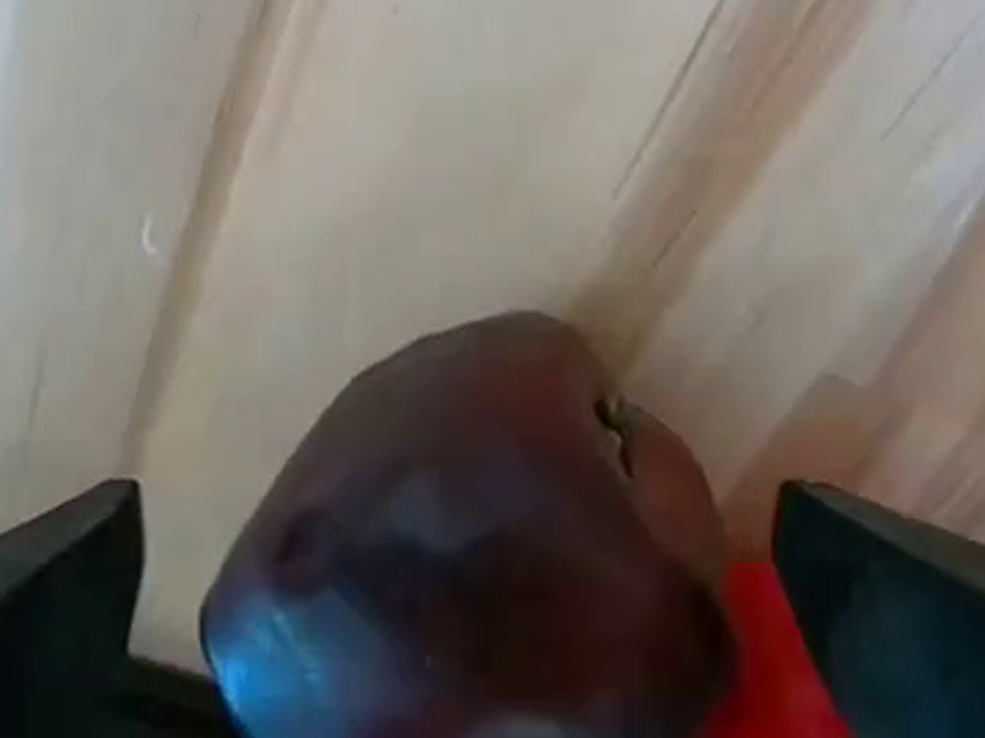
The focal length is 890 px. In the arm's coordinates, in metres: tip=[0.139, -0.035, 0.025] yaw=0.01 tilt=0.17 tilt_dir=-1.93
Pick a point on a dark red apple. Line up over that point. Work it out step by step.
Dark red apple: pixel (465, 580)
Spot straight below the gripper: (465, 517)
Offset right in the picture ≈ 0.000 m
Offset up in the picture ≈ -0.002 m
Picture right, in the arm's axes = (cos(yaw), sin(yaw)) = (cos(0.01), sin(0.01)) = (1.000, 0.010)
Picture up, in the arm's axes = (-sin(yaw), cos(yaw)) = (-0.010, 1.000)
Move = offset right * picture right + offset up * picture up = 0.000 * (1.000, 0.010) + (-0.002) * (-0.010, 1.000) = (0.000, -0.002) m
Target = tip + move = (0.139, -0.035) + (0.000, -0.002) = (0.139, -0.037) m
Distance to move = sqrt(0.000^2 + (-0.002)^2) = 0.002 m
Lined up already (within 0.02 m)? 0.002 < 0.02, so yes
